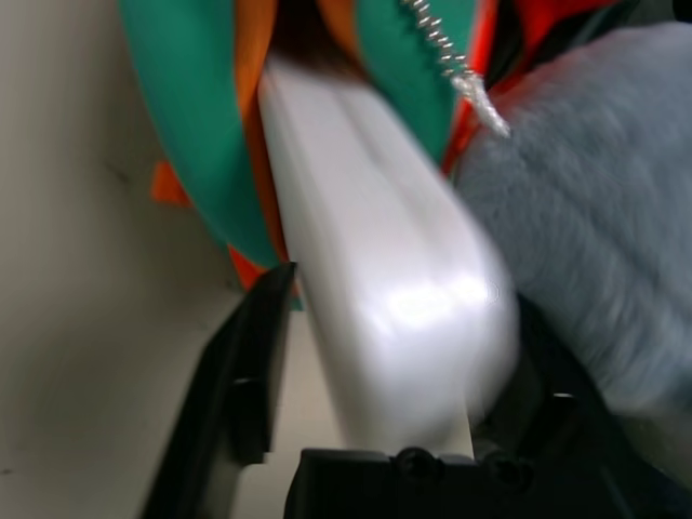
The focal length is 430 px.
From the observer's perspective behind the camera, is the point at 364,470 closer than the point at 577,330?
Yes

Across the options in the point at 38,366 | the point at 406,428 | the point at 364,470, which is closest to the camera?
the point at 364,470

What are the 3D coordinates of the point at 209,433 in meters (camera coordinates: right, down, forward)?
(-0.022, 0.028, 0.069)

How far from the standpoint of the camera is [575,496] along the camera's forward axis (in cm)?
6.0

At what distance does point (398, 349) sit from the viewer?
0.276ft

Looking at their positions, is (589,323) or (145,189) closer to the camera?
(589,323)

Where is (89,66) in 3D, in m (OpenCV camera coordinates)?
(-0.160, -0.122, 0.264)

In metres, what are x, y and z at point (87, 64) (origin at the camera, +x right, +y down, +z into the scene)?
(-0.161, -0.123, 0.264)

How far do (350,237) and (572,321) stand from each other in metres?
0.05

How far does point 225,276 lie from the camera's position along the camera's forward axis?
26.7cm

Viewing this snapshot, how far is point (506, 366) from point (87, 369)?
0.24 m

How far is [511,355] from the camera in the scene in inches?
3.63

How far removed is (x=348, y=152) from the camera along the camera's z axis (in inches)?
4.14

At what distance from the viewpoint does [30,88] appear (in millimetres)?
254

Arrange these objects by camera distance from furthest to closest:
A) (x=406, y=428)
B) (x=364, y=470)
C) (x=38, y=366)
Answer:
(x=38, y=366) > (x=406, y=428) > (x=364, y=470)

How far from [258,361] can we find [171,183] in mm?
211

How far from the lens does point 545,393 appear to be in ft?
0.26

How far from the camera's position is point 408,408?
86mm

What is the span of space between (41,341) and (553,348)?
26.0 cm

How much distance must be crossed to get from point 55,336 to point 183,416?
8.49 inches

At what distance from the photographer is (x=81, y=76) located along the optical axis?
0.861 feet

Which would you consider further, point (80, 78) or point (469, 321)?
point (80, 78)

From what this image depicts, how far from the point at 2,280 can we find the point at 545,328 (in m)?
0.27
